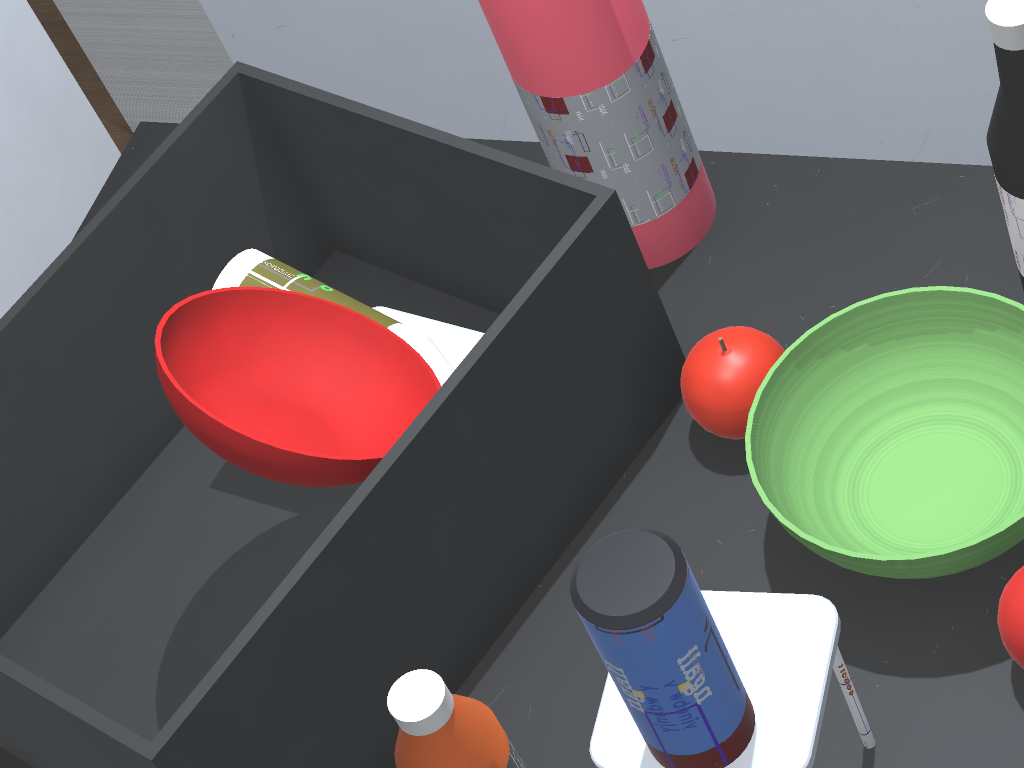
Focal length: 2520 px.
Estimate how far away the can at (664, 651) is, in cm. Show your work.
Actual size ~ 5.2 cm
Edges: (612, 678), (716, 626)
Size in the image = sqrt((716 - 612)**2 + (678 - 626)**2) = 116 px
Depth = focal length * actual size / size in the image = 2520 * 5.2 / 116 = 113.0 cm
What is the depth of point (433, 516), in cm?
134.3
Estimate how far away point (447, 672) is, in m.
1.40
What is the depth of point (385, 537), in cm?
131.7
